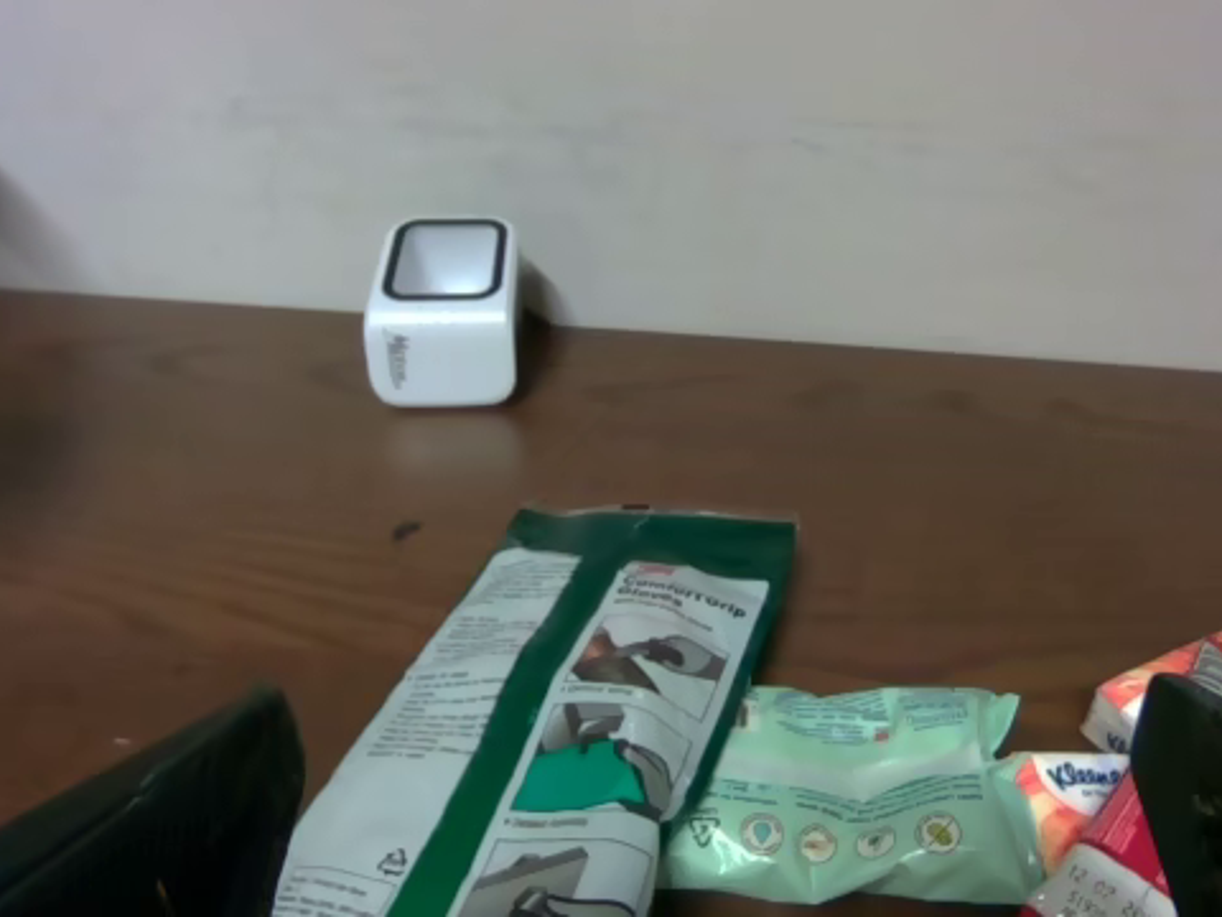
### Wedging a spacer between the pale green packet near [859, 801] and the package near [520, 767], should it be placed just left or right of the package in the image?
right

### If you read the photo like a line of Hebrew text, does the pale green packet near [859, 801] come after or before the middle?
before

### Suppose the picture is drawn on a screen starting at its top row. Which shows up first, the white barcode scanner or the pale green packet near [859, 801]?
the white barcode scanner

